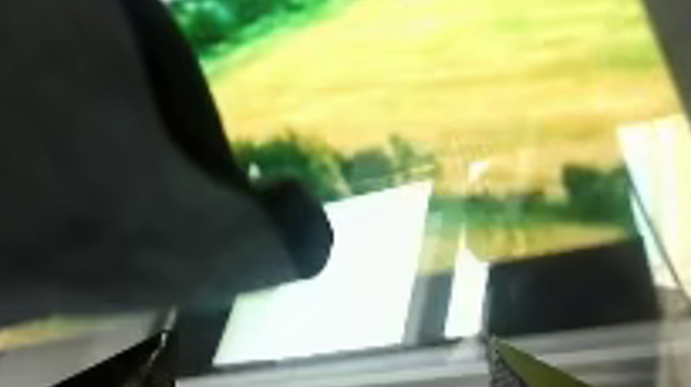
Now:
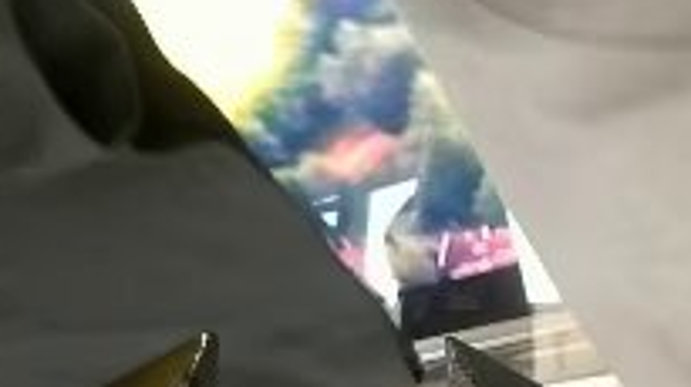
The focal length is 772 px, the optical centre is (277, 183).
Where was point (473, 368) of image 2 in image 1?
on the gripper
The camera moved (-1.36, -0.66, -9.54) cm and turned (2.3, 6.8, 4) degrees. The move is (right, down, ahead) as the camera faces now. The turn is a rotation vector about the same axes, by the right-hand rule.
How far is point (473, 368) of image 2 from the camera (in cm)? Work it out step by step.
Same point in image 1: it moves with the camera, so can't triangulate
Depth ~ 17.1 cm
